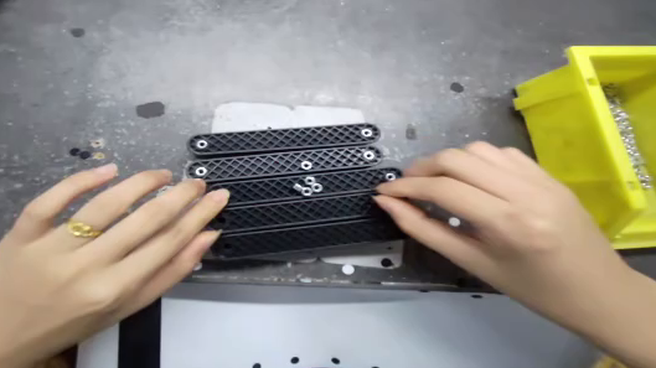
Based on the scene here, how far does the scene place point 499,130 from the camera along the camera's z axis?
1.136 ft

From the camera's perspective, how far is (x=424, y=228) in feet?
0.797

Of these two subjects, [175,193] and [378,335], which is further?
[378,335]

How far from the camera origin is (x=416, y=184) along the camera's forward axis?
232 mm

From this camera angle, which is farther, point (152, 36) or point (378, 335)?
point (378, 335)

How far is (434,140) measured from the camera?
1.088 feet

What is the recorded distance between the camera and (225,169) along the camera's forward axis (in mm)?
262

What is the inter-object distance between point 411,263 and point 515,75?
0.750 ft

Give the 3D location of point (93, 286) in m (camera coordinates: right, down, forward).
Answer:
(-0.108, 0.061, 0.188)

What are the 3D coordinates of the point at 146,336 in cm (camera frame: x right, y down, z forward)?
(-14.7, 15.5, 34.4)

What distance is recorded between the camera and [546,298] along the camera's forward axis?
0.217 meters

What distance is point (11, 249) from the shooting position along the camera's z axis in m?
0.185

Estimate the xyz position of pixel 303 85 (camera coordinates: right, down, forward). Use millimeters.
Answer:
(-20, -107, 311)

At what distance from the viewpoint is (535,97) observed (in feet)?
1.035

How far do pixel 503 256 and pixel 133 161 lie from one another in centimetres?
24.3

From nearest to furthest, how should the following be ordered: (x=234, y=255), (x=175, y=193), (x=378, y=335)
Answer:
(x=175, y=193) < (x=234, y=255) < (x=378, y=335)

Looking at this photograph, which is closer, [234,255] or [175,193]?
[175,193]

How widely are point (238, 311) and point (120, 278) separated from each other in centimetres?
18.9

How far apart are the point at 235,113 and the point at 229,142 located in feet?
0.162

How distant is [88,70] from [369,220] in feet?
0.846

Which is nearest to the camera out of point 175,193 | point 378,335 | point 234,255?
point 175,193

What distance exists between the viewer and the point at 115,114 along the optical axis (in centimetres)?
27.8

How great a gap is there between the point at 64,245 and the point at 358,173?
0.180 meters
